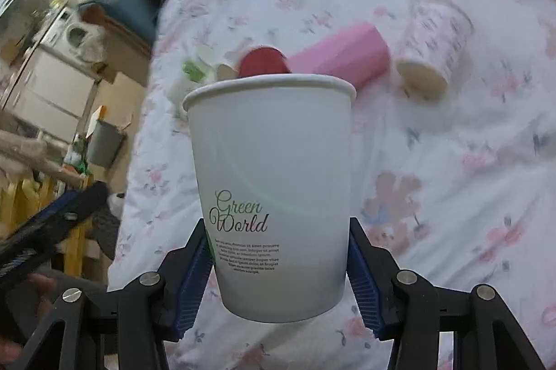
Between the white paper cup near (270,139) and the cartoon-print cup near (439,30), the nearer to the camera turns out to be the white paper cup.
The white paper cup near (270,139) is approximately 5.2 cm in width.
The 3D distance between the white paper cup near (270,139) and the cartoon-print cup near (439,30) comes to 20.6 cm.
